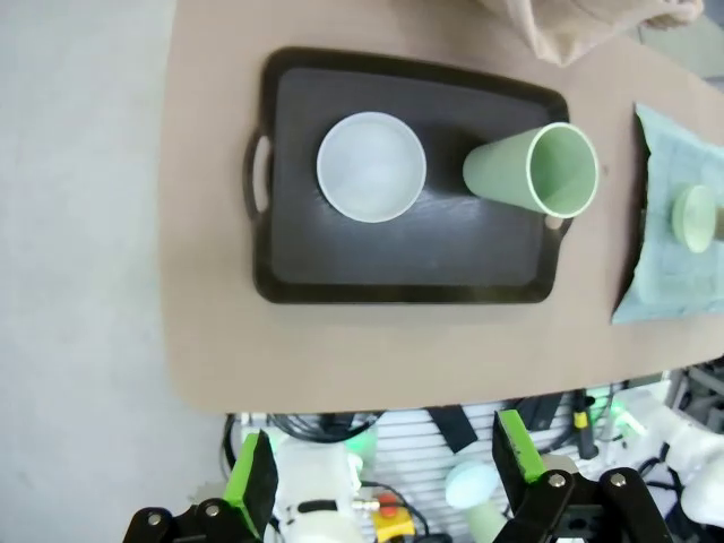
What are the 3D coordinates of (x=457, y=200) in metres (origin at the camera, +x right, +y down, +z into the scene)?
(0.132, -0.104, 0.520)

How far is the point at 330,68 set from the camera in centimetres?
43.1

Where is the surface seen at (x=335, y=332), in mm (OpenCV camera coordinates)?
(-27, 66, 521)

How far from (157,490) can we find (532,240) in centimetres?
152.7

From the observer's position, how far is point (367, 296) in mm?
512

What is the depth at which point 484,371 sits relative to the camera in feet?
2.019

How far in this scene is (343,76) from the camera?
438 mm

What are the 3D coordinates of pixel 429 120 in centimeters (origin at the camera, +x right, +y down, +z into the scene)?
(9.1, -19.9, 48.1)

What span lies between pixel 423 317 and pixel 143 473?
1329 millimetres

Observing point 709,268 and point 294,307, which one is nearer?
point 294,307

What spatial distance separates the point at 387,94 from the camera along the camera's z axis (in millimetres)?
458

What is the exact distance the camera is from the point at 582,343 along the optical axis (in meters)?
0.673

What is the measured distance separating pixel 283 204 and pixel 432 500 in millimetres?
697

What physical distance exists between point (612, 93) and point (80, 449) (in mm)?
1850

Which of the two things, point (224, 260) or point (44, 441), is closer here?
point (224, 260)

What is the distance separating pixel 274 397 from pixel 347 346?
11.9cm

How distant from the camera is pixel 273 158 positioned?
443 millimetres

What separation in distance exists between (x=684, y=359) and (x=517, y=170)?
2.735 feet

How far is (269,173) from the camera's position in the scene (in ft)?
1.465

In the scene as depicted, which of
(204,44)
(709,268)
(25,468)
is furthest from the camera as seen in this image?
(25,468)

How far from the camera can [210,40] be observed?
38.7cm

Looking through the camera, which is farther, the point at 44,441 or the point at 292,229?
the point at 44,441

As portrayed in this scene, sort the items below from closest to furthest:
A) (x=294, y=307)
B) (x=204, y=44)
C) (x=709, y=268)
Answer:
(x=204, y=44)
(x=294, y=307)
(x=709, y=268)
